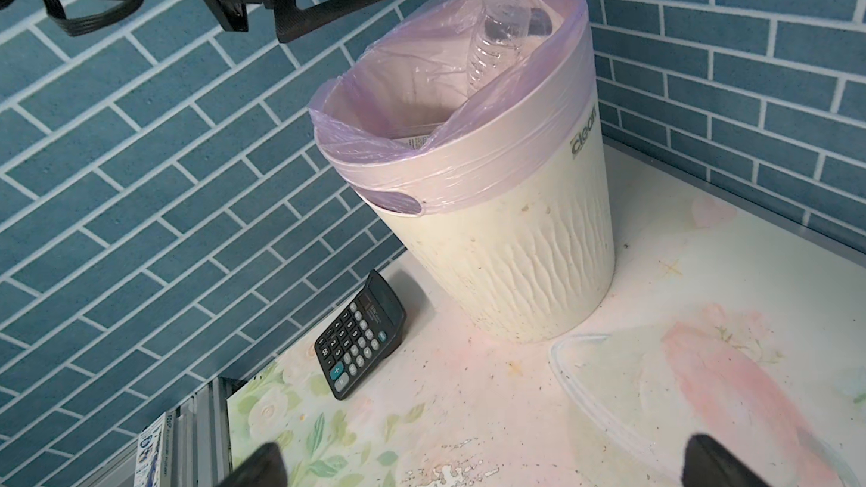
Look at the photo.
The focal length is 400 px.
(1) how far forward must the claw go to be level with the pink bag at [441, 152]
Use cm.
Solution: 20.6
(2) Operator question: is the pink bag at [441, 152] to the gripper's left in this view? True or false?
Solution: true
